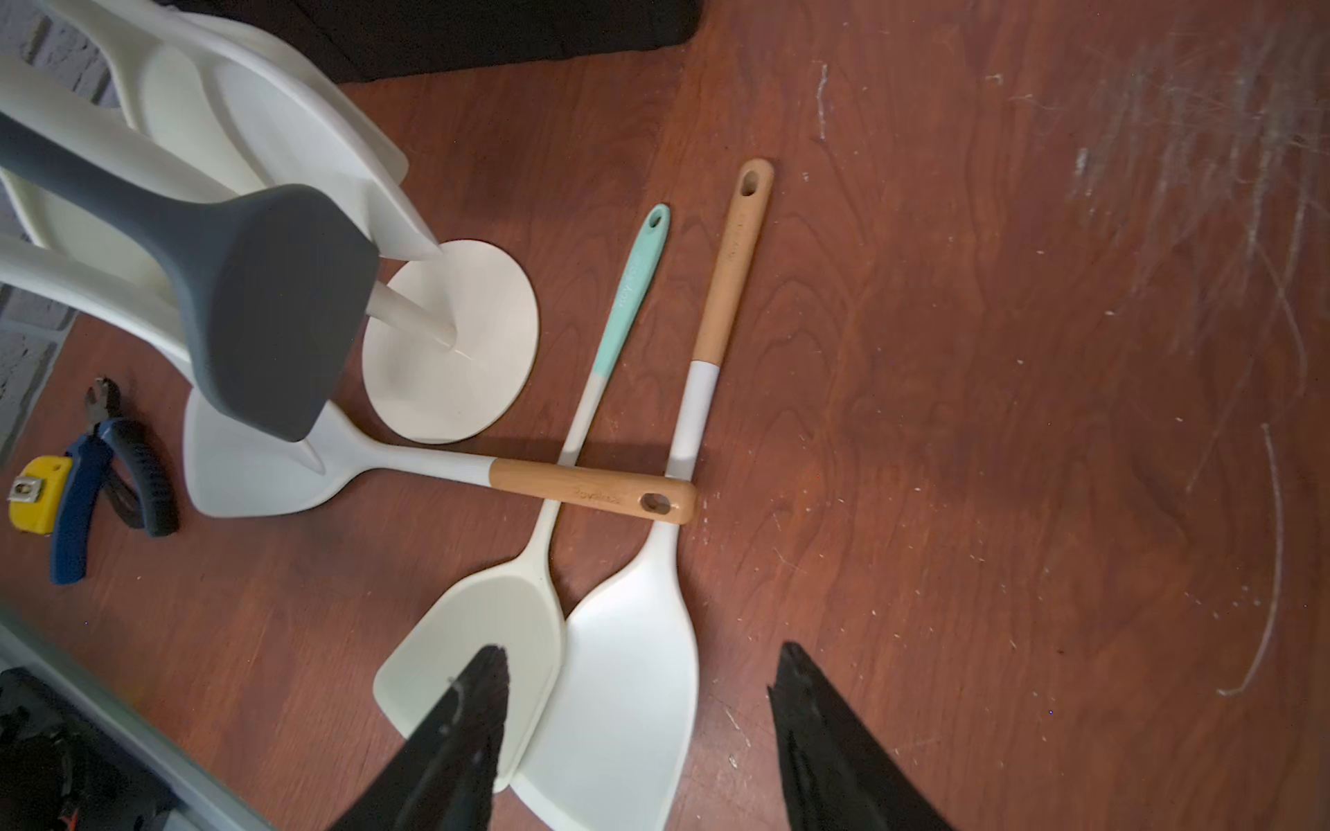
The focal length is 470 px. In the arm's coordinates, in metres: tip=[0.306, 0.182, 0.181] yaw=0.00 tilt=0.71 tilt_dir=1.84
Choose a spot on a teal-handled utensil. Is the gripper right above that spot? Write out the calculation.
Teal-handled utensil: at (501, 607)
Spot straight below the gripper: (712, 578)
Error right in the picture ≈ -0.121 m
Error up in the picture ≈ -0.018 m
Picture right, in the arm's axes = (cos(yaw), sin(yaw)) = (cos(0.00), sin(0.00)) = (1.000, 0.000)
Picture up, in the arm's axes = (-sin(yaw), cos(yaw)) = (0.000, 1.000)
Move = error right × picture right + error up × picture up = -0.121 × (1.000, 0.000) + (-0.018) × (0.000, 1.000) = (-0.121, -0.018) m
New position = tip + move = (0.306, 0.182) + (-0.121, -0.018) = (0.185, 0.164) m
Length of the move = √((-0.121)² + (-0.018)²) = 0.122 m
Lined up (within 0.02 m)? 0.122 ≥ 0.02, so no
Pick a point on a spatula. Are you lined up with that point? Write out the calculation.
Spatula: at (603, 760)
Spot straight below the gripper: (712, 578)
Error right in the picture ≈ -0.053 m
Error up in the picture ≈ -0.079 m
Picture right, in the arm's axes = (cos(yaw), sin(yaw)) = (cos(0.00), sin(0.00)) = (1.000, 0.000)
Picture up, in the arm's axes = (-sin(yaw), cos(yaw)) = (0.000, 1.000)
Move = error right × picture right + error up × picture up = -0.053 × (1.000, 0.000) + (-0.079) × (0.000, 1.000) = (-0.053, -0.079) m
New position = tip + move = (0.306, 0.182) + (-0.053, -0.079) = (0.253, 0.103) m
Length of the move = √((-0.053)² + (-0.079)²) = 0.095 m
Lined up (within 0.02 m)? 0.095 ≥ 0.02, so no
